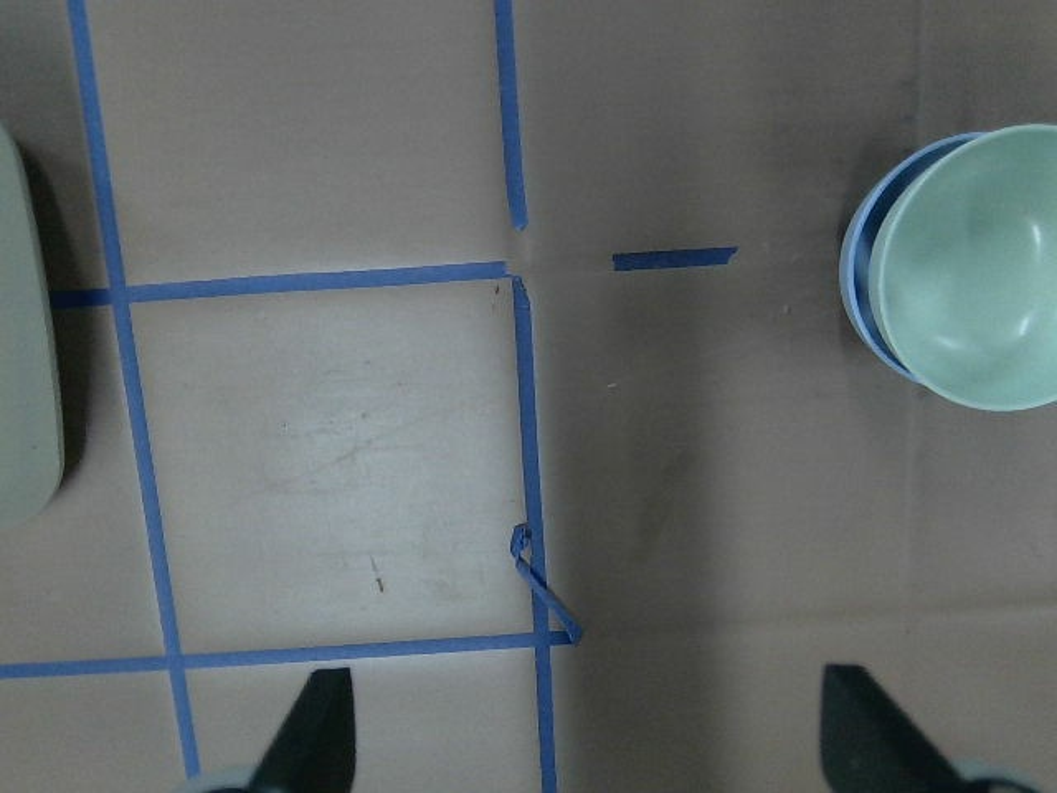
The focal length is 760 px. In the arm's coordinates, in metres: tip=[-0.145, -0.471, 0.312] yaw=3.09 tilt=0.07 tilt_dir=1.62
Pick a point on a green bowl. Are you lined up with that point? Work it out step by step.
Green bowl: at (963, 265)
Spot straight below the gripper: (549, 402)
Gap right in the picture ≈ 0.241 m
Gap up in the picture ≈ 0.082 m
Picture right, in the arm's axes = (cos(yaw), sin(yaw)) = (cos(3.09), sin(3.09)) = (-0.999, 0.052)
Picture up, in the arm's axes = (-sin(yaw), cos(yaw)) = (-0.052, -0.999)
Move = gap right × picture right + gap up × picture up = 0.241 × (-0.999, 0.052) + 0.082 × (-0.052, -0.999) = (-0.245, -0.069) m
Goal = tip + move = (-0.145, -0.471) + (-0.245, -0.069) = (-0.390, -0.540) m
Length of the move = √((-0.245)² + (-0.069)²) = 0.255 m
Lined up (within 0.02 m)? 0.255 ≥ 0.02, so no
